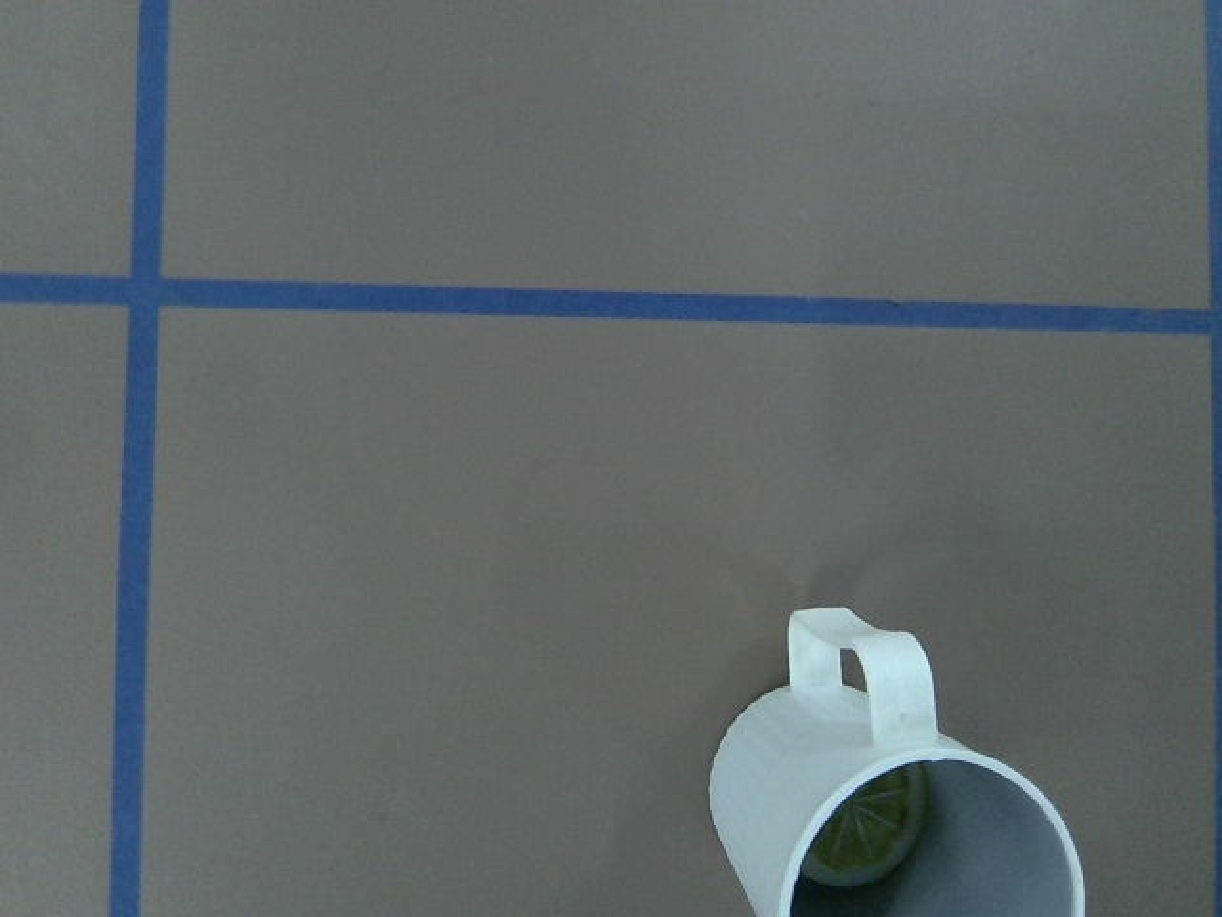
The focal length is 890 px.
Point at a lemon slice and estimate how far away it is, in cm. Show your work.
Position in the image: (867, 835)
Endpoints: (822, 882), (926, 778)
Apparent size = √((926 - 822)² + (882 - 778)²) = 147 px
Real size ≈ 5.0 cm
Depth = focal length × real size / apparent size = 890 × 5.0 / 147 = 30.3 cm
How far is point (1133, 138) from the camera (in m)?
0.342
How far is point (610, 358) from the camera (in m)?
0.318
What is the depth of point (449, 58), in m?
0.315
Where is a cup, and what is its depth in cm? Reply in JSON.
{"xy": [990, 854], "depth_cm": 26.9}
